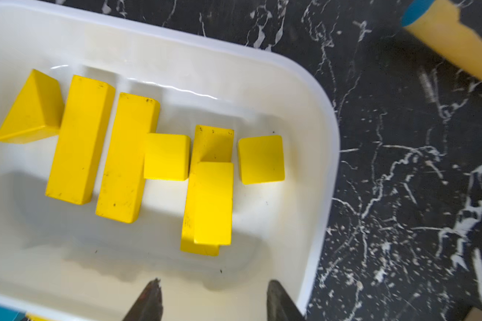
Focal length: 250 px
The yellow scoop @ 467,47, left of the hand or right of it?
right
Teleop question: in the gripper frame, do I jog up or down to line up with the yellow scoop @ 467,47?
up
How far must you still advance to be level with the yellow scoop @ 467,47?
about 129 mm
